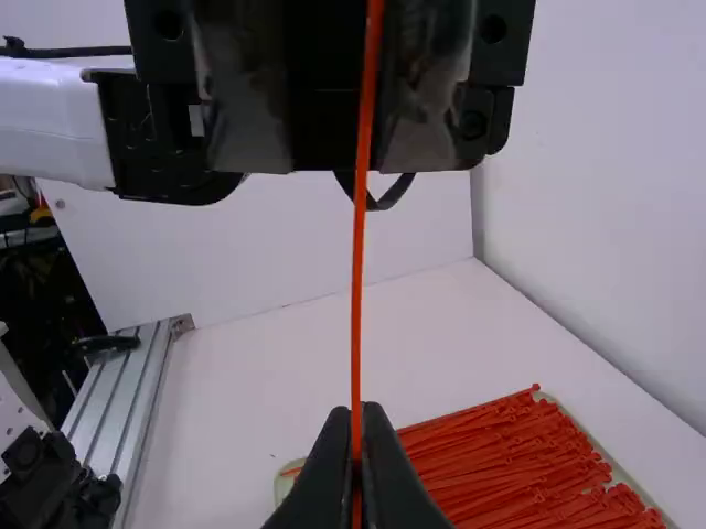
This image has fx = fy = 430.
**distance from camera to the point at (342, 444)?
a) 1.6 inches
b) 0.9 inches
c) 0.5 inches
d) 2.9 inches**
d

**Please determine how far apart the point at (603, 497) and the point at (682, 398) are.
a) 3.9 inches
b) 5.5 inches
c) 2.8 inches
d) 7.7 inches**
d

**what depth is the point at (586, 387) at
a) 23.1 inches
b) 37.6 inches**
a

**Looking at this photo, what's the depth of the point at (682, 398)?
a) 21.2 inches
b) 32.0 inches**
a

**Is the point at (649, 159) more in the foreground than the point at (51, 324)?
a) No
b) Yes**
b

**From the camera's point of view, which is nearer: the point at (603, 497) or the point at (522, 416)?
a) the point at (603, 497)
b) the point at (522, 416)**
a

